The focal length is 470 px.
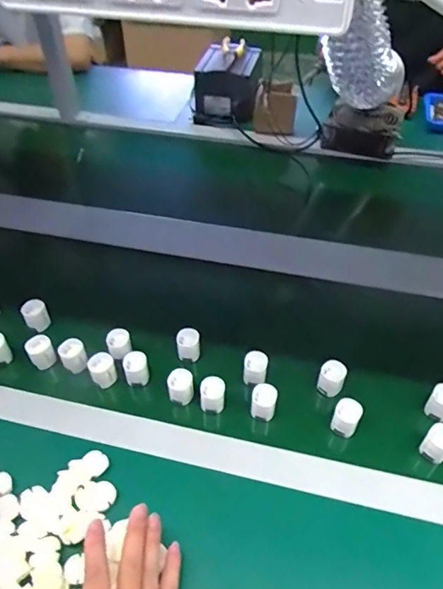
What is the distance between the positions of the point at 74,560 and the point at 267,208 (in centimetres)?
84.5

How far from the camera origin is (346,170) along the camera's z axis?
3.455 ft

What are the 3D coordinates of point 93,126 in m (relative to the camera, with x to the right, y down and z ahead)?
(-0.310, -0.407, 1.135)

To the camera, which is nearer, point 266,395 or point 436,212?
point 266,395

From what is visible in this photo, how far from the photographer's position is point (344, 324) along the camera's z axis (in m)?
1.13

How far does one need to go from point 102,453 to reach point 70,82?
0.96 meters

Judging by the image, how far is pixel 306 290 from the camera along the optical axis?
1092 millimetres

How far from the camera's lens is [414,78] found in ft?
4.12

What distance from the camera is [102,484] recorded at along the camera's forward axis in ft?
1.60

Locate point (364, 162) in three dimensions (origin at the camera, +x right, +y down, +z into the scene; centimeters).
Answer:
(31.9, -29.3, 104.7)

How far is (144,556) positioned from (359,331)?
84.2 cm

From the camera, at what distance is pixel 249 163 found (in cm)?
104.2

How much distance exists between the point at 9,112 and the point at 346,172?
841 mm

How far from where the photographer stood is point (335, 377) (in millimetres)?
577

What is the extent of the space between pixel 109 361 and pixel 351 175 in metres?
0.74

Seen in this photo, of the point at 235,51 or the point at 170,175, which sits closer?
the point at 235,51

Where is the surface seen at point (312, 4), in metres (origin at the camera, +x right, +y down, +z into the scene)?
(0.038, -0.120, 0.195)

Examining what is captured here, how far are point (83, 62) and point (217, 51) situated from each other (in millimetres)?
614

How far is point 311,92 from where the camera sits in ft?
3.37

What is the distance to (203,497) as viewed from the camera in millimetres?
476

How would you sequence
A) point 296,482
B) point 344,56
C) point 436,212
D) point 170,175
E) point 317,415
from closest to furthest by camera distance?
point 296,482, point 317,415, point 344,56, point 436,212, point 170,175

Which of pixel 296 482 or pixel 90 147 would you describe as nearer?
pixel 296 482

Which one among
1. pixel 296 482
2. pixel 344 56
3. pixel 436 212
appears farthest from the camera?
pixel 436 212
